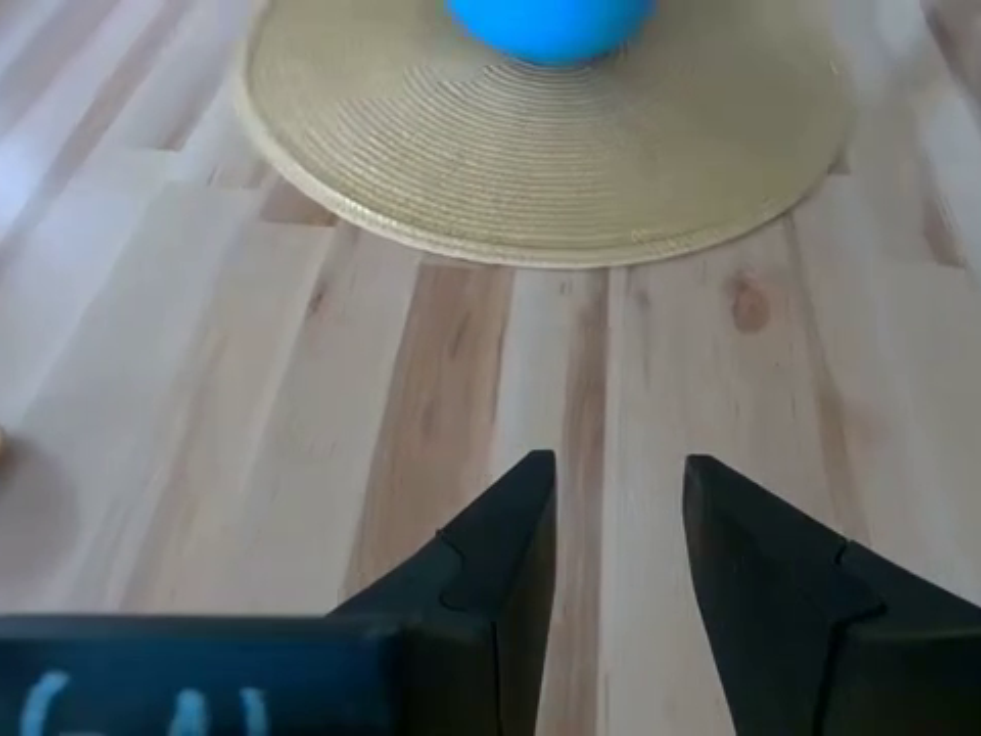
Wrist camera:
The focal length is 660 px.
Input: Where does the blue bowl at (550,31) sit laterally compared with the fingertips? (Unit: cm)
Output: Left: 2.3 cm.
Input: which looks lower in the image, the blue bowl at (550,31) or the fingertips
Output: The fingertips.
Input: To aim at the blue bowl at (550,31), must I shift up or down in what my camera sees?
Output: Up.
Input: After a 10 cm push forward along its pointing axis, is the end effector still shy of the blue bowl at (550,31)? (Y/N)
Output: Y.
